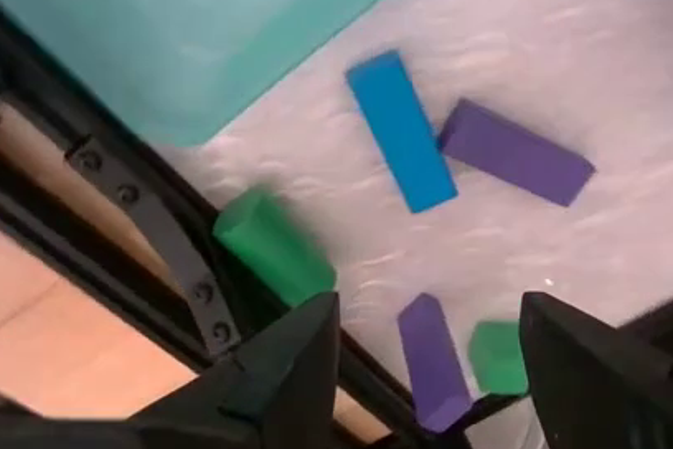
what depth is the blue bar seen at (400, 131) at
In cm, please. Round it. Approx. 24 cm.
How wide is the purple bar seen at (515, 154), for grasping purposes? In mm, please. Approx. 26 mm.
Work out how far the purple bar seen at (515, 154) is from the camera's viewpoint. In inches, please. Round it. Approx. 10 in.
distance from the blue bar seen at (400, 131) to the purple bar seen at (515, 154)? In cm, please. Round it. Approx. 6 cm.
